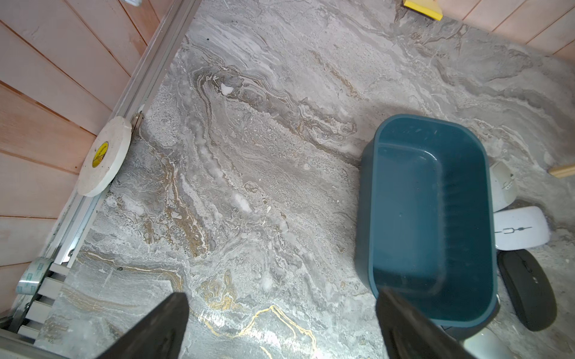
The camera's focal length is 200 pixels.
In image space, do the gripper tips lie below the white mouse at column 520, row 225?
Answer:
yes
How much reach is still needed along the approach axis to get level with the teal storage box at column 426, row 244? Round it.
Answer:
17 cm
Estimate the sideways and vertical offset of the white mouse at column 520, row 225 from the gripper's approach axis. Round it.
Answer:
36 cm to the right, 10 cm down
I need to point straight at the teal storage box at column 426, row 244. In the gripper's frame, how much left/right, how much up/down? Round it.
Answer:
22 cm to the right, 13 cm down
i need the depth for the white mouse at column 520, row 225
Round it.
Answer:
31 cm
